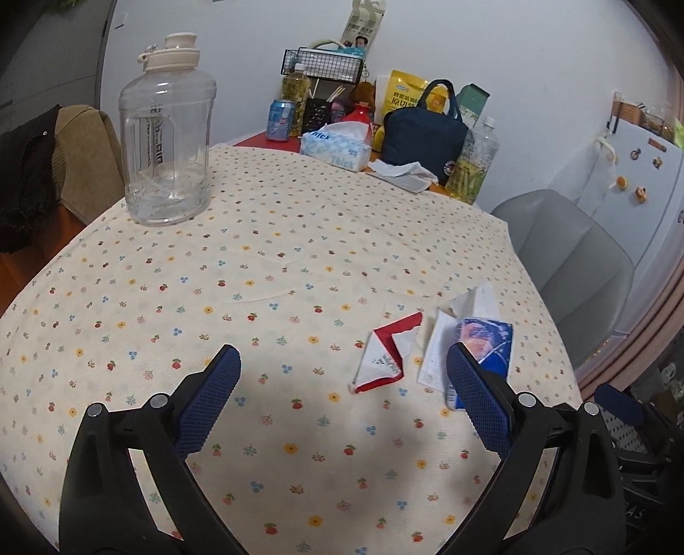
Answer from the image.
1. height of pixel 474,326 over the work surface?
1.7 in
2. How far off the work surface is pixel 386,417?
0.0 in
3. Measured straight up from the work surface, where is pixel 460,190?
0.9 in
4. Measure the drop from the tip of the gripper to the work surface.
2.4 in
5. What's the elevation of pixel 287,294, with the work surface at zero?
0.0 in
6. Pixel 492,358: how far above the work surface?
1.4 in
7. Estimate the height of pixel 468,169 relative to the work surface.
3.2 in
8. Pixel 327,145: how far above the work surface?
1.7 in
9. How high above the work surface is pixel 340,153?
1.4 in
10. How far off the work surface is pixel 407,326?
0.7 in
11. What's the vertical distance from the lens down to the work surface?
6.6 in
